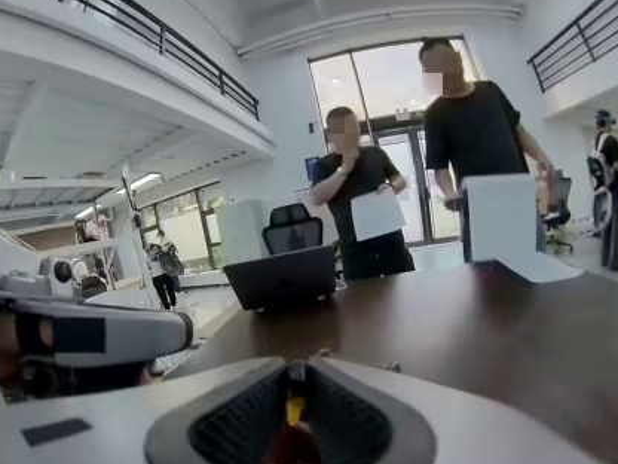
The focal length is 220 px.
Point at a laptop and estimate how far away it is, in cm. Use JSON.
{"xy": [294, 278], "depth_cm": 61.7}
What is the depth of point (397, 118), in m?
3.651
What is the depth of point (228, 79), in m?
3.090
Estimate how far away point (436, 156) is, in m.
0.985
